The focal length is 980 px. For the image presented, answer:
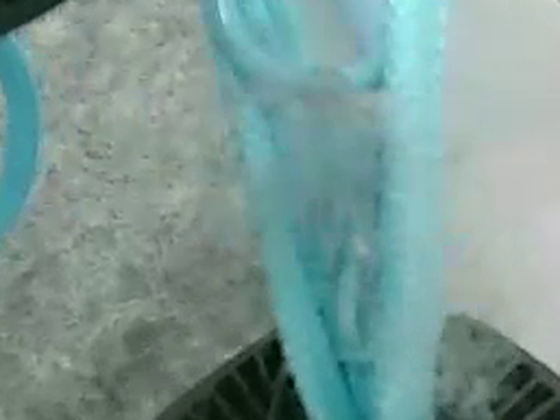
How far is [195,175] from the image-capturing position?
27.3 centimetres

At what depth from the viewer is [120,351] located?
0.841ft

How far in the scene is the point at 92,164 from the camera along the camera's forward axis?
27.0cm

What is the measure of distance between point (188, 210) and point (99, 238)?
0.023m

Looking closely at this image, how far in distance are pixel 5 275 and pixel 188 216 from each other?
4.6 centimetres

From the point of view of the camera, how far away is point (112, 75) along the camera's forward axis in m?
0.278

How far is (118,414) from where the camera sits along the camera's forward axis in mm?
252

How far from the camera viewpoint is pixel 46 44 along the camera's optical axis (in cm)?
27.8

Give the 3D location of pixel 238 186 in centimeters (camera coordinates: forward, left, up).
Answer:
(27.6, 1.1, 0.7)

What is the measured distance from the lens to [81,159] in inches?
10.61

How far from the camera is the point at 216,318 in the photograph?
0.262m

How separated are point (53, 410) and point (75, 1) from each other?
0.110m

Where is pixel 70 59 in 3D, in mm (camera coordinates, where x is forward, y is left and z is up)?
(278, 55, 41)

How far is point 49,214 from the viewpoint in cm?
26.4

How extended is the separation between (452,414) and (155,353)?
0.484 ft

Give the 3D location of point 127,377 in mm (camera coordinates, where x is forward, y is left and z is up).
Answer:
(255, 36, -41)
